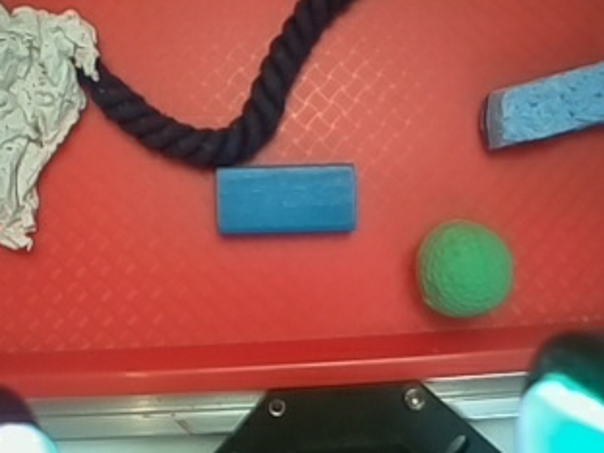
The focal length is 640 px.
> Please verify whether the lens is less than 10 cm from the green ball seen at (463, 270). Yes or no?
no
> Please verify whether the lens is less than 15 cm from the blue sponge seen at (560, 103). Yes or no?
no
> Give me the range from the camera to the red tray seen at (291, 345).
~28.9 cm
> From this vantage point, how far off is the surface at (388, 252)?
~29.6 cm
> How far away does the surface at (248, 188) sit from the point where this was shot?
~28.4 cm
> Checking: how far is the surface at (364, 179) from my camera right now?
~29.8 cm
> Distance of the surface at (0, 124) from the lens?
~29.1 cm
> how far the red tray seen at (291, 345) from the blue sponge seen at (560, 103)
~16.1 cm
